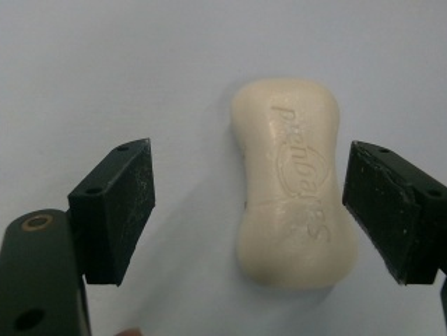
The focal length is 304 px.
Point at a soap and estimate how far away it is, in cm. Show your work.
Position in the image: (292, 185)
Edges: (289, 79), (298, 287)
Size in the image = √((298 − 289)² + (287 − 79)²) = 208 px
Physical size ≈ 9.0 cm
Distance = focal length × physical size ÷ size in the image = 304 × 9.0 ÷ 208 = 13.2 cm
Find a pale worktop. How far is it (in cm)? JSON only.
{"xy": [39, 70], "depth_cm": 16.0}
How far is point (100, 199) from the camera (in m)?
0.071
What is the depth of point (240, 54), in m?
0.171
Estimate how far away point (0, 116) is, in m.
0.152
